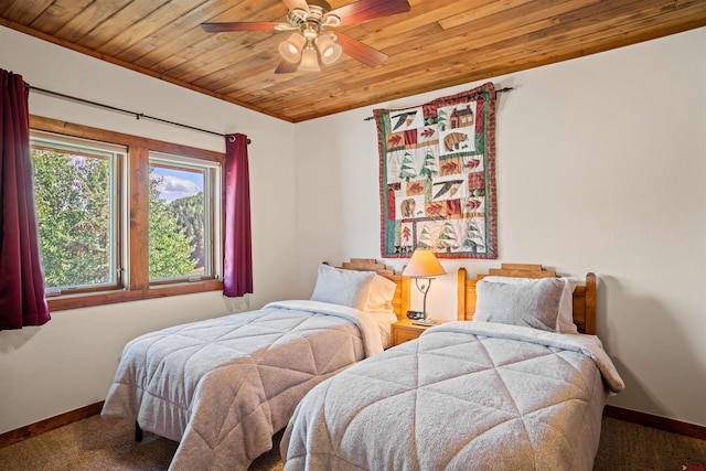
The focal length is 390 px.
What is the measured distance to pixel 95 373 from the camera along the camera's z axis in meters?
2.77

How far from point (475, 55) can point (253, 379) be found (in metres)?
2.60

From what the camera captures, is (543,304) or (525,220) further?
(525,220)

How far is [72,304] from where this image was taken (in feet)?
8.70

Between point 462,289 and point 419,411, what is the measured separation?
1.85 metres

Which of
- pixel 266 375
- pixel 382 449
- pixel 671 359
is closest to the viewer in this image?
pixel 382 449

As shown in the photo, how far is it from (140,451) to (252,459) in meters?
0.82

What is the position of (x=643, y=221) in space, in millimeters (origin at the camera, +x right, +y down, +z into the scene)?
(1906, -94, 2582)

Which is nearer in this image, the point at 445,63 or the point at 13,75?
the point at 13,75

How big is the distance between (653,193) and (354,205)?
2.36 metres

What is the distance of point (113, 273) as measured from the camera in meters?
2.98

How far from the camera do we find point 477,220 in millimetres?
3178

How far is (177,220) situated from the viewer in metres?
3.40

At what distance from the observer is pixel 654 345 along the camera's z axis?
255cm

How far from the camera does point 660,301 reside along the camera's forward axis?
2.54 metres

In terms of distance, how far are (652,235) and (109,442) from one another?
3.64m

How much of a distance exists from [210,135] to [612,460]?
12.2 ft

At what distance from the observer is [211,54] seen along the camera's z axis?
2781 millimetres

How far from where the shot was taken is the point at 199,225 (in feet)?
11.7

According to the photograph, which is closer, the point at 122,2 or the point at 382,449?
the point at 382,449

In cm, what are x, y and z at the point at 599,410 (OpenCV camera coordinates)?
(118, 84, 188)

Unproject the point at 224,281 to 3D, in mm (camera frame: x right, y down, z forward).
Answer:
(-1167, 421, 3576)

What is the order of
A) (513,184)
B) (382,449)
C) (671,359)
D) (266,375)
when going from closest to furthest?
(382,449)
(266,375)
(671,359)
(513,184)
